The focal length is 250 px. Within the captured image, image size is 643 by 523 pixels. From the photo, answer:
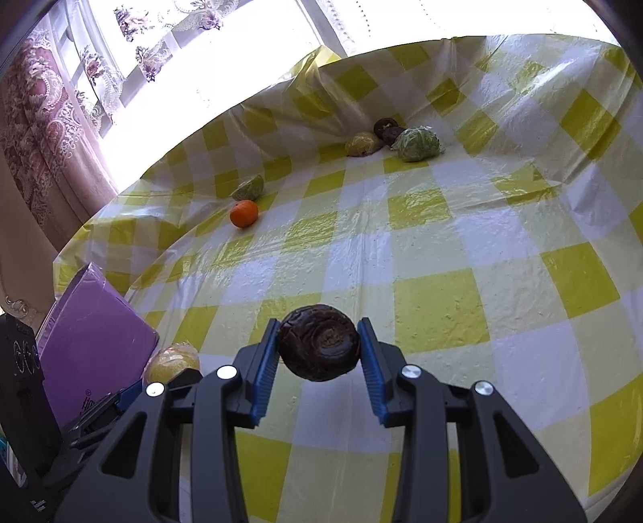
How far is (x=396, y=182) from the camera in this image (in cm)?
26.3

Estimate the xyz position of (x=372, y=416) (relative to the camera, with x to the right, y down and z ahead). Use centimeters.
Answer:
(2.8, 8.0, 11.2)

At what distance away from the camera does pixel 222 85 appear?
1.340 feet

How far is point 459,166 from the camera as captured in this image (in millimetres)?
236

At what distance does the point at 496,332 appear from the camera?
11.1cm

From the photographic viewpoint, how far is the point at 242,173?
469 mm

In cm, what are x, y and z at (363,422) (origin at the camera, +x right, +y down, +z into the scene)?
(2.3, 8.4, 11.2)

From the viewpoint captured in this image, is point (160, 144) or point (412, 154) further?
point (160, 144)

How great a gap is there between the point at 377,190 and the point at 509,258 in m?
0.167

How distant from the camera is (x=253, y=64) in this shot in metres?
0.396

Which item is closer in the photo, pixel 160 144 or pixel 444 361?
pixel 444 361

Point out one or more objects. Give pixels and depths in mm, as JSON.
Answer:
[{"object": "dark brown round fruit", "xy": [320, 344], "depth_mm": 106}, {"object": "yellow-and-white checked tablecloth", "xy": [442, 250], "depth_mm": 169}]

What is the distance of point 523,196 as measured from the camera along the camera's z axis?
16.2cm

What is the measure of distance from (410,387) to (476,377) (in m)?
0.065

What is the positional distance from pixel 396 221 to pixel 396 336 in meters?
0.112

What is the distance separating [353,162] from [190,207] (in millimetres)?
347

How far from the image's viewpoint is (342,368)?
106 mm

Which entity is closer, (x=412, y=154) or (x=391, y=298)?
(x=391, y=298)
